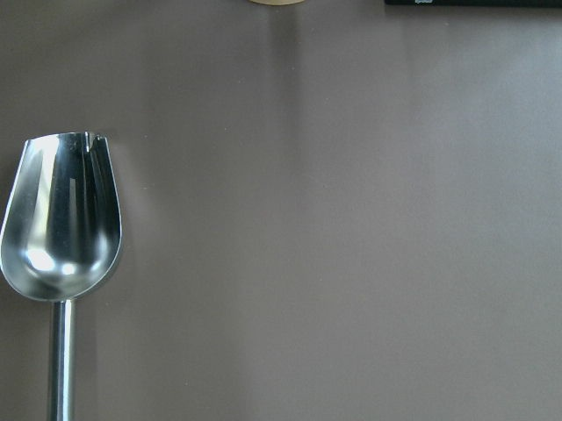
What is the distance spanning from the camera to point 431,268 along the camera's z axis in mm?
363

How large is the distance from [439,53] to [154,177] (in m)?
0.283

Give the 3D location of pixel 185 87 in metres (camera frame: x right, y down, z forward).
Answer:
(-0.087, -0.111, 0.368)

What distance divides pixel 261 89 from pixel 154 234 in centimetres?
16.2

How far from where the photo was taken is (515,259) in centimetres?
36.4

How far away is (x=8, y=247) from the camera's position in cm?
32.4

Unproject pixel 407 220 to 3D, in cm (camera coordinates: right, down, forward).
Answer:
(11.3, 1.0, 36.4)

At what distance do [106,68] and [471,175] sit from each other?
1.131 ft

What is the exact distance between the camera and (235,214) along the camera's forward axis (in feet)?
1.192

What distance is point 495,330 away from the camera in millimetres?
361

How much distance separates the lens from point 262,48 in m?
0.371

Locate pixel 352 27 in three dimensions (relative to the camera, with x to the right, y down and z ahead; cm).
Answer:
(6.5, -16.7, 37.3)

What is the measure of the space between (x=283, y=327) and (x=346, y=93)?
21.8cm

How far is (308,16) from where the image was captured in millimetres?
373

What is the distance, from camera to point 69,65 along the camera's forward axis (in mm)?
367

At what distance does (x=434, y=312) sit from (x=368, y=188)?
12.5cm

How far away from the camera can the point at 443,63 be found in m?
0.372

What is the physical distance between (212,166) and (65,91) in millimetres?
150
